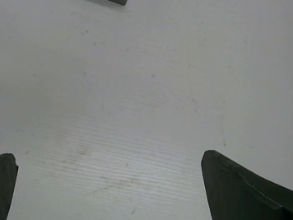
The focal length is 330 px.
Depth reading at the surface at column 272, row 203? Tell me briefly.
Answer:
About 8.7 centimeters.
Compute the depth of the surface at column 148, row 29 in camera coordinates. Tell me briefly.
Answer:
The camera is 43.9 centimeters from the surface at column 148, row 29.
which is deeper the surface at column 89, row 9 or the surface at column 133, row 218
Tell me briefly.
Answer:
The farther one is the surface at column 89, row 9.
please estimate depth for the surface at column 63, row 71
Tell me briefly.
Answer:
Its depth is about 38.6 centimeters.
distance from camera to the surface at column 133, row 18? Tell me briefly.
Answer:
Maybe 43.8 centimeters.
